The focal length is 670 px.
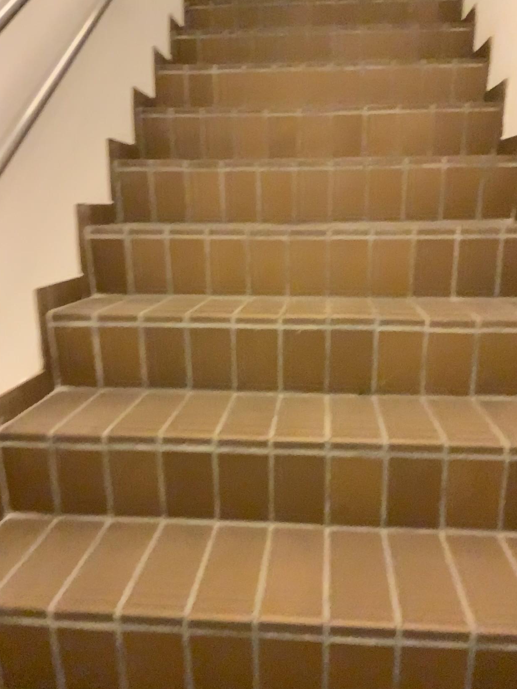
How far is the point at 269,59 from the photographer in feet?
8.35

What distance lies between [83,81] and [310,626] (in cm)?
139

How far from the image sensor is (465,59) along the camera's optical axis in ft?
7.84

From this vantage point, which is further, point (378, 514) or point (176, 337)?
point (176, 337)

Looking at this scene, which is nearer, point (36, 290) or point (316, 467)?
point (316, 467)

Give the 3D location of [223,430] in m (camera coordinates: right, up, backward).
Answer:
(-0.07, -0.17, -1.29)

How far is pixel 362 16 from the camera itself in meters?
2.75

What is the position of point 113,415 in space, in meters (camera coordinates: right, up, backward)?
(-0.30, -0.14, -1.37)

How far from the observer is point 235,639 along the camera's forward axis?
40.4 inches

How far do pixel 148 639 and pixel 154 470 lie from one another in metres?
0.34

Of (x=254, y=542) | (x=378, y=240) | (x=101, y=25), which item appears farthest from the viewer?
(x=101, y=25)

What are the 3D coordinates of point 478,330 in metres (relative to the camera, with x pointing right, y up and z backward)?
(0.48, 0.03, -1.44)

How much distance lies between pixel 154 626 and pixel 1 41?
1103mm

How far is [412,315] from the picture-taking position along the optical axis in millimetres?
1489

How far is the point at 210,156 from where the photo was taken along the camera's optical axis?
2.14 m

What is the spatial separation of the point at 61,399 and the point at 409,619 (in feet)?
2.82

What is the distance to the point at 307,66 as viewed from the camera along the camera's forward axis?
98.0 inches

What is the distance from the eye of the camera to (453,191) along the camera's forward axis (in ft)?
6.29

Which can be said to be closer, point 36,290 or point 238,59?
point 36,290

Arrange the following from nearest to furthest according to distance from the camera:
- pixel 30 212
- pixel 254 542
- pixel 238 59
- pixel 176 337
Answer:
1. pixel 254 542
2. pixel 30 212
3. pixel 176 337
4. pixel 238 59

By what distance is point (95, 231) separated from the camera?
5.80ft

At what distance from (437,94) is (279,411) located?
1422 mm

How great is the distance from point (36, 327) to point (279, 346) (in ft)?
1.77
